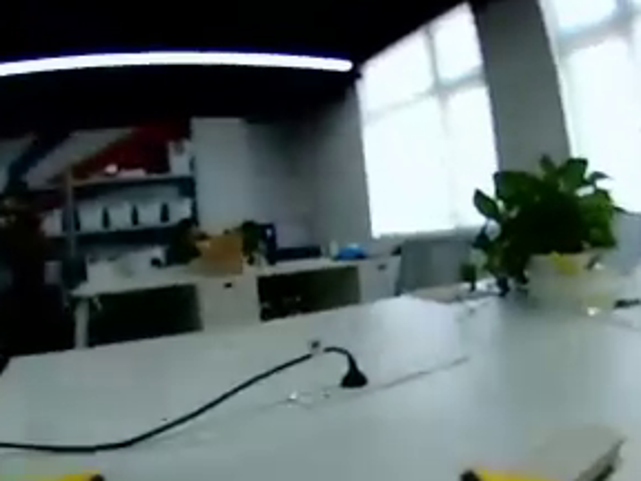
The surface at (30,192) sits 4.04 meters from the camera.
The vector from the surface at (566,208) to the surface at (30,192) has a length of 4.66 meters.
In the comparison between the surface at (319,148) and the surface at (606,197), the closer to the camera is the surface at (606,197).
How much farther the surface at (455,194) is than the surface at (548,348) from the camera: 2.75 meters.
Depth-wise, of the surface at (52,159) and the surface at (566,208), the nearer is the surface at (566,208).
